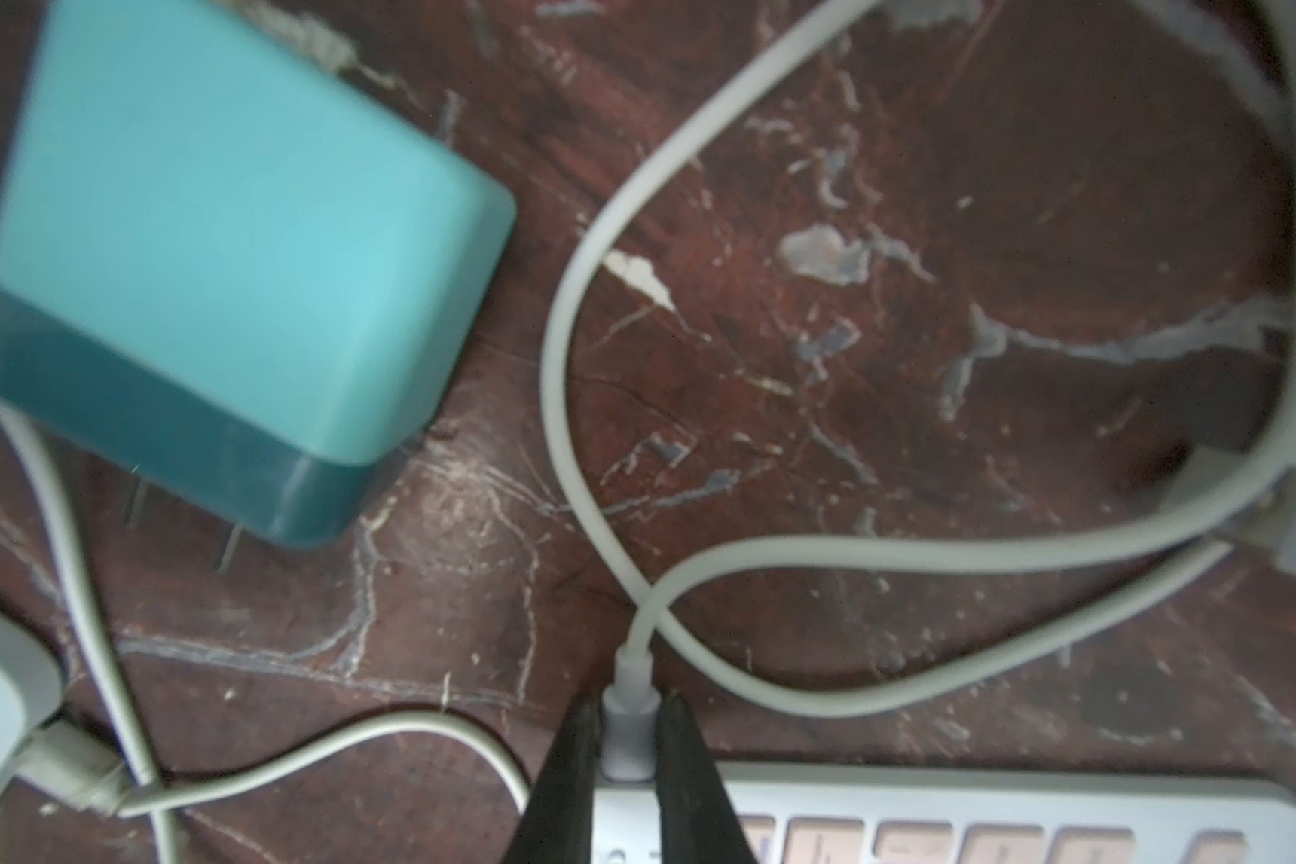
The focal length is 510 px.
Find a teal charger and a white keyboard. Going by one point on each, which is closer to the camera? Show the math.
Teal charger: at (241, 257), depth ~ 4.9 cm
White keyboard: at (844, 828), depth ~ 9.6 cm
Depths: 4.9 < 9.6
Answer: teal charger
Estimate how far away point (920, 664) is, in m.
0.092
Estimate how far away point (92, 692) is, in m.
0.097
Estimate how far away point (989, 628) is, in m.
0.089
